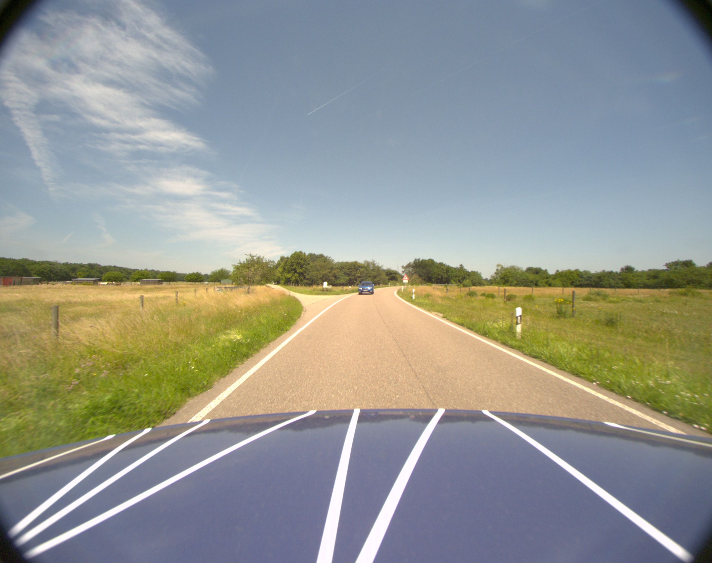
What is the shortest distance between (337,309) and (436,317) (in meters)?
5.68

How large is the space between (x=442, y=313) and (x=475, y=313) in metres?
2.26

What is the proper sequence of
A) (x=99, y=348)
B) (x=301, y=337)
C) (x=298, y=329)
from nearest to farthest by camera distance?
(x=99, y=348) < (x=301, y=337) < (x=298, y=329)

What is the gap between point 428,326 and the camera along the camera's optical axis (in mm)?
9422

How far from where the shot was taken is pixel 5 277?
2623 inches

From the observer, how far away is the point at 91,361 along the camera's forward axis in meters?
4.85

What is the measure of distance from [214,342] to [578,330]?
1402cm

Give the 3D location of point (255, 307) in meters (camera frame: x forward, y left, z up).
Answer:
(12.20, 4.97, -1.14)

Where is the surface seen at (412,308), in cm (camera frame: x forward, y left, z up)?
(1641, -365, -155)

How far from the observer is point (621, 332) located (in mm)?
9836

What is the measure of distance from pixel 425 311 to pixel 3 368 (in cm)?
1483

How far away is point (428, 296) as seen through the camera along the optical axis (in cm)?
2332

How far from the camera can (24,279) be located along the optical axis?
69.2 meters

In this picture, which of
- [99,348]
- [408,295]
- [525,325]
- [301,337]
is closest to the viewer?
[99,348]

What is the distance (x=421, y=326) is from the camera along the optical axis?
944 cm

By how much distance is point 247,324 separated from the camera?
27.9ft

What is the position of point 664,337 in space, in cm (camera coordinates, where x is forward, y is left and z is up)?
(851, -1046, -182)

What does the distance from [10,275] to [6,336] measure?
332 ft

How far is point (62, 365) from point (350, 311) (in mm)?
10717

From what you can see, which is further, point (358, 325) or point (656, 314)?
point (656, 314)

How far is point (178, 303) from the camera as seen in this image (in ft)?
52.8

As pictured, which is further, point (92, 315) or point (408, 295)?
point (408, 295)

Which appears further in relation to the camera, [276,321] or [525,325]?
[525,325]
